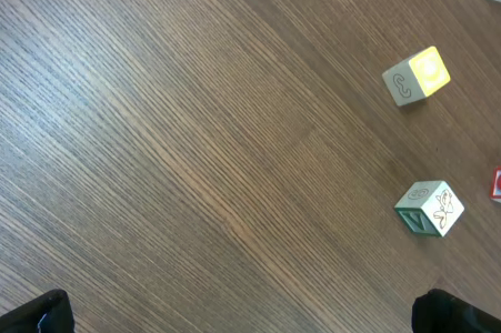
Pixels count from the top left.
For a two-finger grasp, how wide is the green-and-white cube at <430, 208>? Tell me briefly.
The green-and-white cube at <430, 208>: about 4 cm.
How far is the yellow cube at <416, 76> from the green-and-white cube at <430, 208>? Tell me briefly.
Estimated: 10 cm.
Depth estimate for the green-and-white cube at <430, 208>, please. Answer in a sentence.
The camera is 26 cm from the green-and-white cube at <430, 208>.
